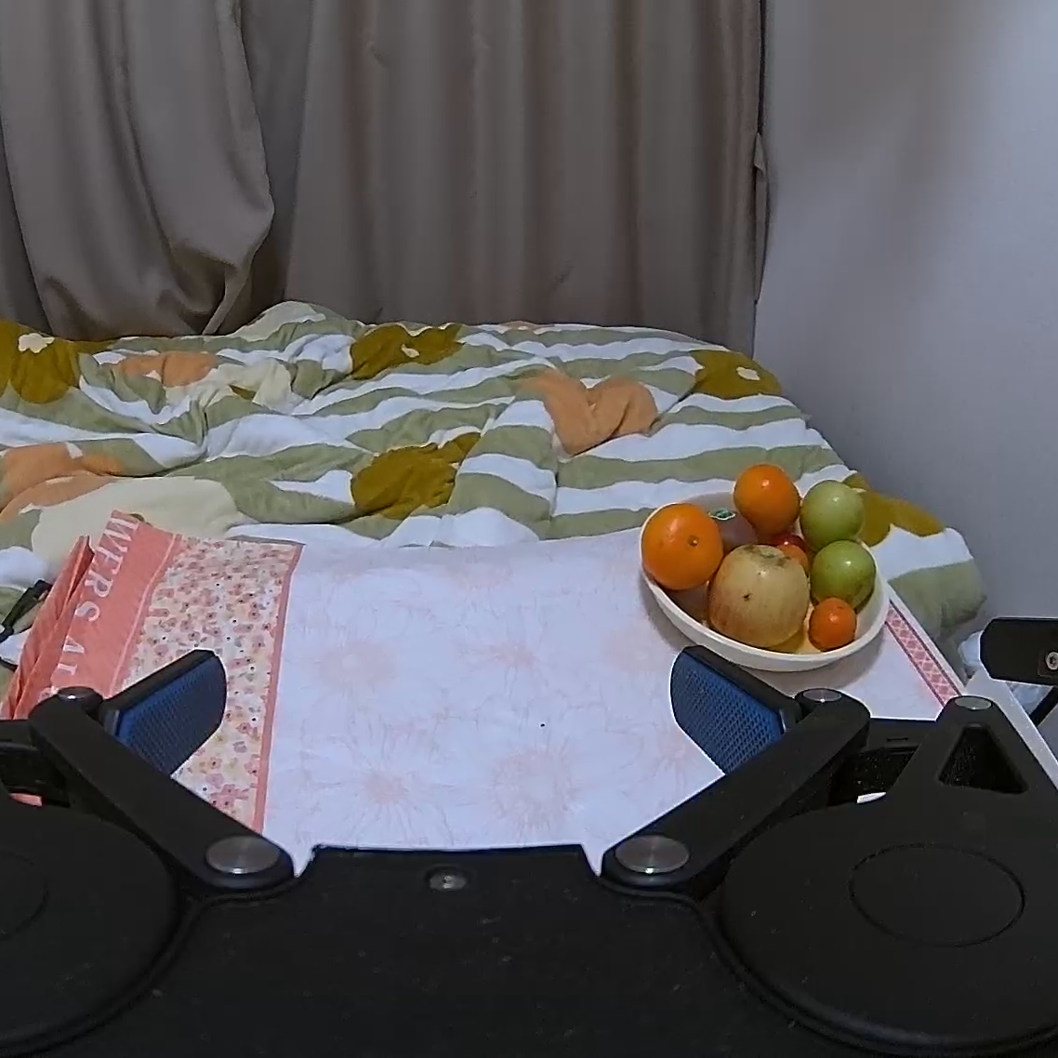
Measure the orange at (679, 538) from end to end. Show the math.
Actual span ≈ 5.7 cm
Edges: (673, 505), (689, 588)
Span in the image = √((689 − 673)² + (588 − 505)²) = 85 px
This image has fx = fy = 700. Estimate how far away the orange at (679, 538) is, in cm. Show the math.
Distance = focal length × actual span / span in the image = 700 × 5.7 / 85 = 46.9 cm
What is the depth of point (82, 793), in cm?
7.6
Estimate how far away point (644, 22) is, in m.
1.222
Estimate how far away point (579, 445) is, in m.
1.045
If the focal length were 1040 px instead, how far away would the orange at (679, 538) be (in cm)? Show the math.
Distance = focal length × actual span / span in the image = 1040 × 5.7 / 85 = 69.7 cm
